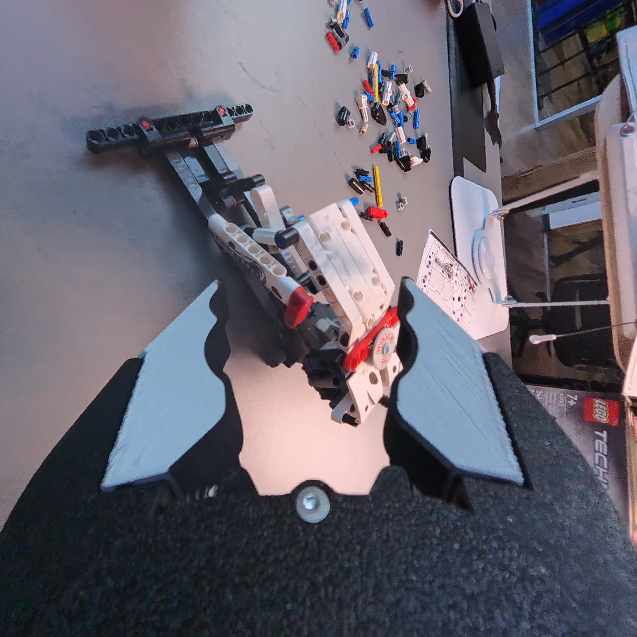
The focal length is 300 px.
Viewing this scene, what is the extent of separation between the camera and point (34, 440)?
5.26 inches

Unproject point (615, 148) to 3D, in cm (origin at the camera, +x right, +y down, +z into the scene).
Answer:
(29.7, -17.1, 30.0)

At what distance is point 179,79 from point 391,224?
215 millimetres

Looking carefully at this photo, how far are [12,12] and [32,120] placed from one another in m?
0.048

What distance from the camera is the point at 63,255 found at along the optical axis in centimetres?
14.1

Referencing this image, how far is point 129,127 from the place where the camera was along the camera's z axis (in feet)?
0.497

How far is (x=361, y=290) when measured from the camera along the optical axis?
15.1 centimetres

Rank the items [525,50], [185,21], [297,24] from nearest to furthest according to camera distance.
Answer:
[185,21] < [297,24] < [525,50]

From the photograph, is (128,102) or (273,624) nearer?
(273,624)

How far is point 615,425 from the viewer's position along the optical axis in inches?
13.77

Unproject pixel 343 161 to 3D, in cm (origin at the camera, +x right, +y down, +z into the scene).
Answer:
(2.3, -14.2, 27.0)

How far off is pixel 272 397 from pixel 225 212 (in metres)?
0.126

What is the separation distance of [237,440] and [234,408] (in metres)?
0.011

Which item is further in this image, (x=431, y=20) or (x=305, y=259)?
(x=431, y=20)

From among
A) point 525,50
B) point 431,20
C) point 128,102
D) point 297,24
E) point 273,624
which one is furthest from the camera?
point 525,50

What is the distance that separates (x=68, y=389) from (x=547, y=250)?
13.814ft

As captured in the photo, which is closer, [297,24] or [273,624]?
[273,624]

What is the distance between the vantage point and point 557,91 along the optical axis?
11.239ft

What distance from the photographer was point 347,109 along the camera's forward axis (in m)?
0.264

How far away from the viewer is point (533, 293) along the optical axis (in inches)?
115.30

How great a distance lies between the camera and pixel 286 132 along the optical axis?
0.230 meters

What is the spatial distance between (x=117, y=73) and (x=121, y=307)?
0.413 feet

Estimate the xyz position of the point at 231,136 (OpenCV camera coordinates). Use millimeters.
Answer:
(-58, -123, 199)
